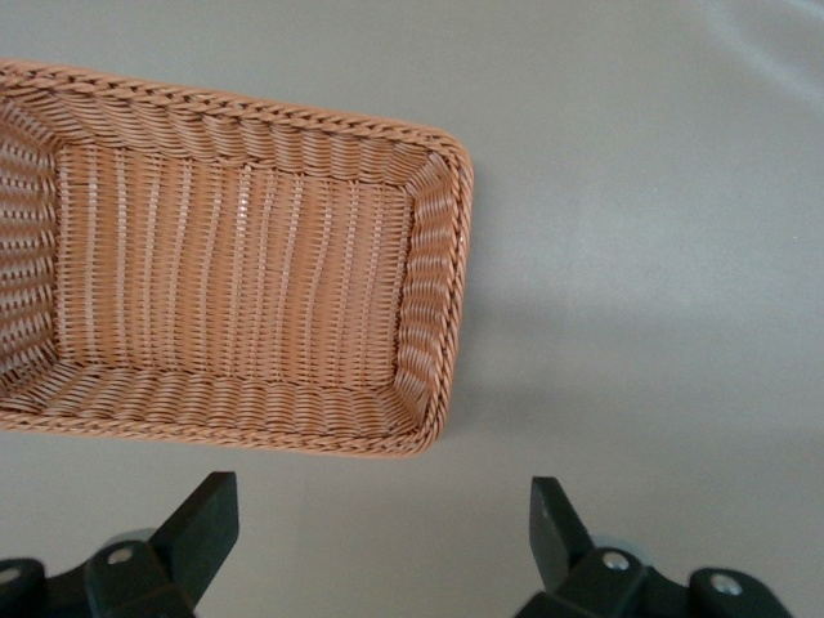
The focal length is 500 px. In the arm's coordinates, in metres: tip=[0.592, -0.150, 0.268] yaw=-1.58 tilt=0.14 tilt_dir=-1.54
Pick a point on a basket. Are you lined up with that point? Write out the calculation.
Basket: at (233, 269)
Spot straight below the gripper: (360, 363)
Error right in the picture ≈ -0.100 m
Error up in the picture ≈ 0.081 m
Picture right, in the arm's axes = (cos(yaw), sin(yaw)) = (cos(-1.58), sin(-1.58)) = (-0.009, -1.000)
Picture up, in the arm's axes = (-sin(yaw), cos(yaw)) = (1.000, -0.009)
Move = error right · picture right + error up · picture up = -0.100 · (-0.009, -1.000) + 0.081 · (1.000, -0.009) = (0.082, 0.099) m
Target = tip + move = (0.592, -0.150) + (0.082, 0.099) = (0.674, -0.051) m
Distance to move = √(0.082² + 0.099²) = 0.129 m
Lined up (within 0.02 m)? 0.129 ≥ 0.02, so no
